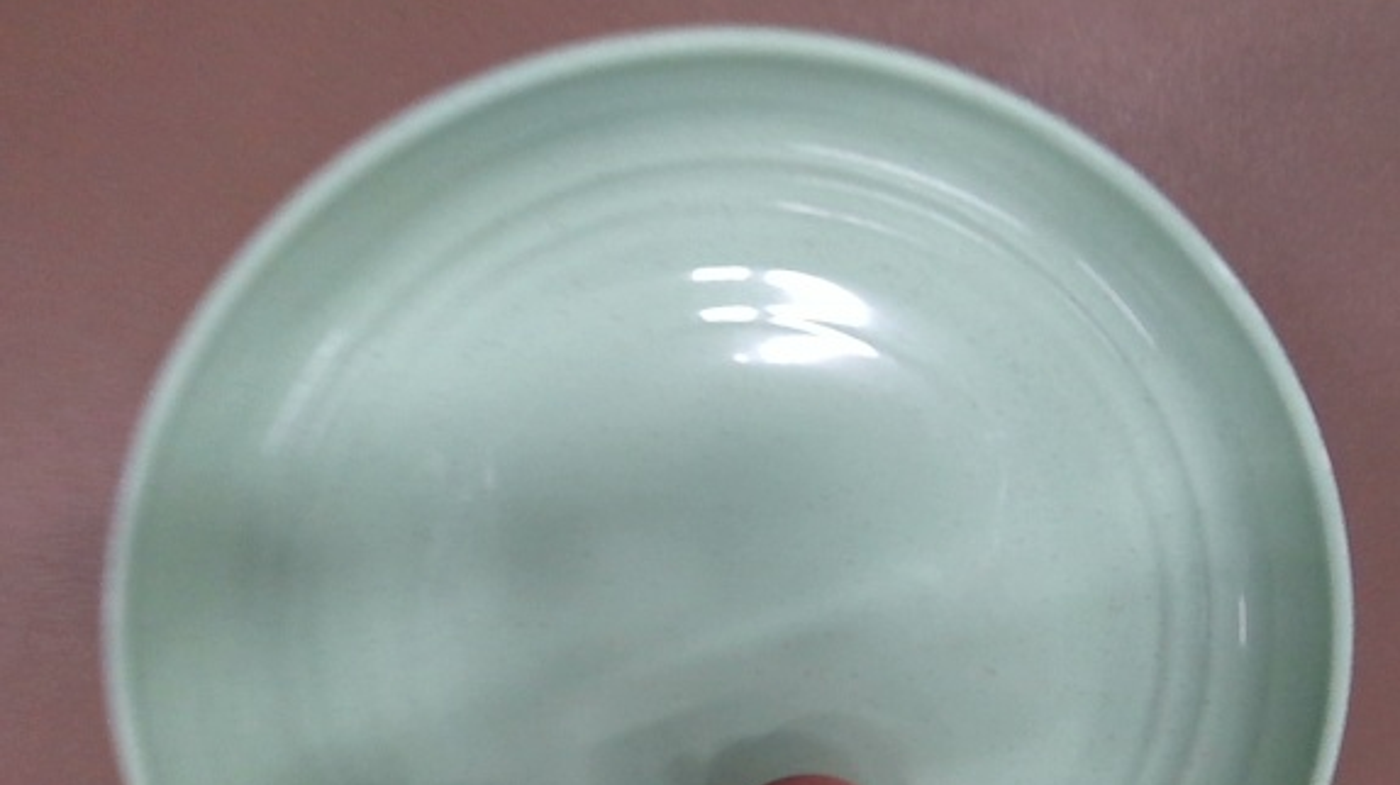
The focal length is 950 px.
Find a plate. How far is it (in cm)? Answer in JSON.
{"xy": [489, 427], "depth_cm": 16.2}
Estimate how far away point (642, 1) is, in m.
0.15
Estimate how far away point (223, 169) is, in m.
0.16
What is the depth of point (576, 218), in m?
0.15
